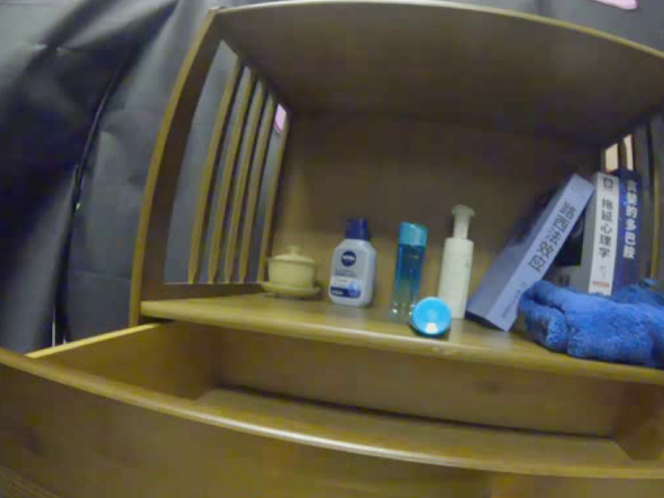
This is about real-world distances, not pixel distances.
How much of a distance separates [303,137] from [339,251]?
0.886 feet

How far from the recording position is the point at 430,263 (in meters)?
0.667

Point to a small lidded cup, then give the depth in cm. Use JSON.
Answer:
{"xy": [292, 271], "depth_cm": 59.7}

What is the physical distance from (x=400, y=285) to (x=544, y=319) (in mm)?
281

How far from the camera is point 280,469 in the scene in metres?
0.130

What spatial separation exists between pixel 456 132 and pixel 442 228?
0.198 m

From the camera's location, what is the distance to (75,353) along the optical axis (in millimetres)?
249

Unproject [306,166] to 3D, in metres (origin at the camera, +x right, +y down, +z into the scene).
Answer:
(-0.045, -0.165, 0.728)

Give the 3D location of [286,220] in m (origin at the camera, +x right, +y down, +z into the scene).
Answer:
(-0.076, -0.058, 0.722)

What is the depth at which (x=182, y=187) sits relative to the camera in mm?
751

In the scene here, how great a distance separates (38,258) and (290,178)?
1.539ft

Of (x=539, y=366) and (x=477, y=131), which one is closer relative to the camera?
(x=539, y=366)

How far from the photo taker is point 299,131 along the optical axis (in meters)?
0.739

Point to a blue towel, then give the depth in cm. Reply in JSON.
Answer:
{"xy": [622, 326], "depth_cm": 28.6}

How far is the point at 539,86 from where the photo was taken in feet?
1.600

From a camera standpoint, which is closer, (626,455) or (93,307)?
(626,455)

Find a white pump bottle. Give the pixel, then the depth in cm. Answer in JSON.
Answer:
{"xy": [456, 260], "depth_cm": 60.1}

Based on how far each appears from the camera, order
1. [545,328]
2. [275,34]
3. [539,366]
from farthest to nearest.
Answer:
[275,34]
[545,328]
[539,366]

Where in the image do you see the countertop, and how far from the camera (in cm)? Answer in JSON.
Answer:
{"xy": [211, 309], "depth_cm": 38.1}

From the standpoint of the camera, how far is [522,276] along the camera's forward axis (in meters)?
0.481

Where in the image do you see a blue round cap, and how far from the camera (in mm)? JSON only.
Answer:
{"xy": [429, 318], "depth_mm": 322}

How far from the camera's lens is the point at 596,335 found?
0.291 metres
